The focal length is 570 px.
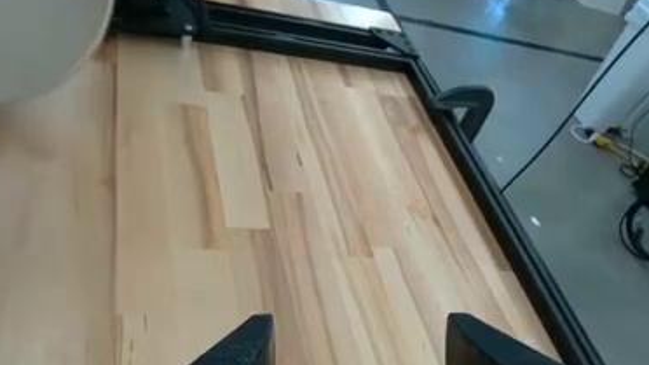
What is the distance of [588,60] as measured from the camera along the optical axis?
11.903ft

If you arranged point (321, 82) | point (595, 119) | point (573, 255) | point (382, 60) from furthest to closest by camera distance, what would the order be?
point (595, 119) > point (573, 255) > point (382, 60) > point (321, 82)

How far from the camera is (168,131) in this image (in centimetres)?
57.5

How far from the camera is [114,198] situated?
0.49 metres

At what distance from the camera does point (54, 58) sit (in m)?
0.48

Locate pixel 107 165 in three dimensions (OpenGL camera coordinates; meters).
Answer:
(-0.198, 0.015, -0.513)

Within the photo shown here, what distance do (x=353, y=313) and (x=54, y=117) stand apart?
0.34 m

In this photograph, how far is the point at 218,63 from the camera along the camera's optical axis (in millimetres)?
695

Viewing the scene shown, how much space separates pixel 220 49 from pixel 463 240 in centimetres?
37.7

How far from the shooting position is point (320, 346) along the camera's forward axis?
440 mm

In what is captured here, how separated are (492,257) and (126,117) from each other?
0.40 m

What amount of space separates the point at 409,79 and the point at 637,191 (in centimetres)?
206.2

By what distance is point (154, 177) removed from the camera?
52.1 cm

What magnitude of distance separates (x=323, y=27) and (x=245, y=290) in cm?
46.8

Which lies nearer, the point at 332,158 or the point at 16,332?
the point at 16,332

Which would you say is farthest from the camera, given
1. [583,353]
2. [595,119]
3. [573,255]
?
[595,119]

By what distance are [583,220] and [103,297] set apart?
87.91 inches

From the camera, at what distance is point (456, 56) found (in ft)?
9.93

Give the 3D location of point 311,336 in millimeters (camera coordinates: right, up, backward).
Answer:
(-11, -123, -444)

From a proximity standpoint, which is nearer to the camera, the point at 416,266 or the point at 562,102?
the point at 416,266

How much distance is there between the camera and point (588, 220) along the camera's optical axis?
230.0 cm

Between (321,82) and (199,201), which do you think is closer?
(199,201)

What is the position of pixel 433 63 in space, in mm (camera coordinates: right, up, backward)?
(542, 584, -2893)
